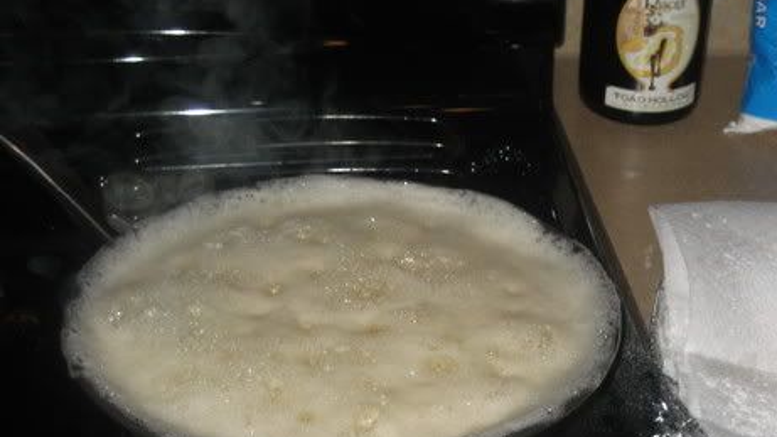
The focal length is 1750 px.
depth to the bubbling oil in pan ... 93.4 cm
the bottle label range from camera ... 120.4 cm
